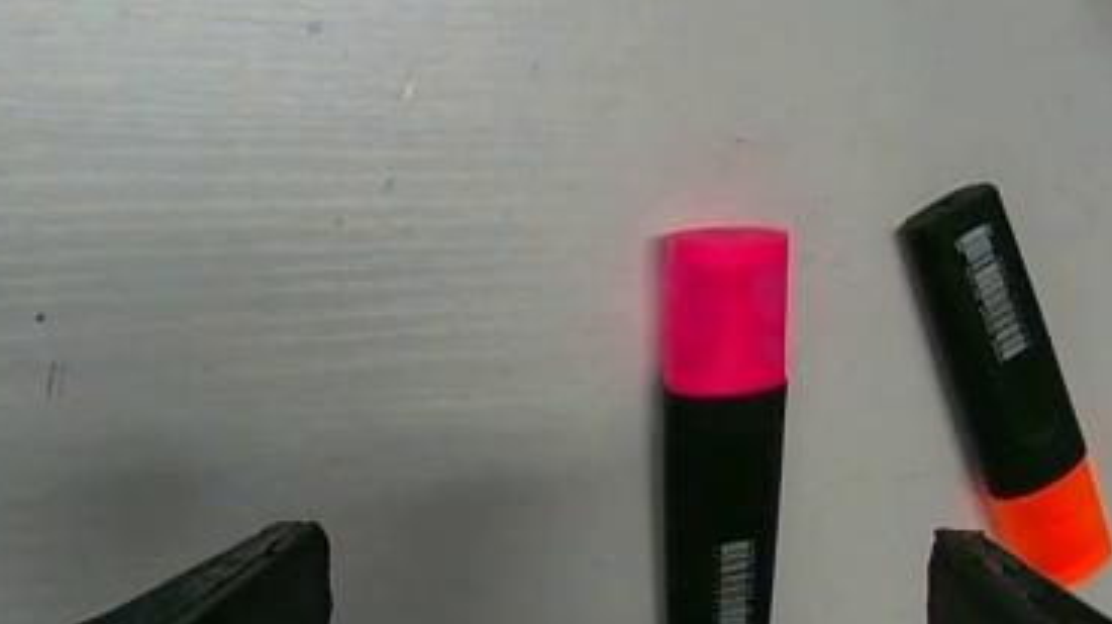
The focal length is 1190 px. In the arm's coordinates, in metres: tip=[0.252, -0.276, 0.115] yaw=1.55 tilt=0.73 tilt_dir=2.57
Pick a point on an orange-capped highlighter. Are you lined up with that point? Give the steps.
Orange-capped highlighter: pixel (962, 249)
Spot straight below the gripper: (426, 374)
Offset right in the picture ≈ 0.117 m
Offset up in the picture ≈ 0.020 m
Picture right, in the arm's axes = (cos(yaw), sin(yaw)) = (cos(1.55), sin(1.55)) = (0.021, 1.000)
Picture up, in the arm's axes = (-sin(yaw), cos(yaw)) = (-1.000, 0.021)
Move = offset right · picture right + offset up · picture up = 0.117 · (0.021, 1.000) + 0.020 · (-1.000, 0.021) = (-0.018, 0.117) m
Target = tip + move = (0.252, -0.276) + (-0.018, 0.117) = (0.234, -0.159) m
Distance to move = √((-0.018)² + 0.117²) = 0.118 m
Lined up (within 0.02 m)? 0.118 ≥ 0.02, so no
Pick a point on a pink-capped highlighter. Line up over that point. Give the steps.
Pink-capped highlighter: pixel (725, 274)
Spot straight below the gripper: (426, 374)
Offset right in the picture ≈ 0.057 m
Offset up in the picture ≈ 0.019 m
Picture right, in the arm's axes = (cos(yaw), sin(yaw)) = (cos(1.55), sin(1.55)) = (0.021, 1.000)
Picture up, in the arm's axes = (-sin(yaw), cos(yaw)) = (-1.000, 0.021)
Move = offset right · picture right + offset up · picture up = 0.057 · (0.021, 1.000) + 0.019 · (-1.000, 0.021) = (-0.018, 0.057) m
Target = tip + move = (0.252, -0.276) + (-0.018, 0.057) = (0.234, -0.219) m
Distance to move = √((-0.018)² + 0.057²) = 0.060 m
Lined up before the move (within 0.02 m)? 0.060 ≥ 0.02, so no
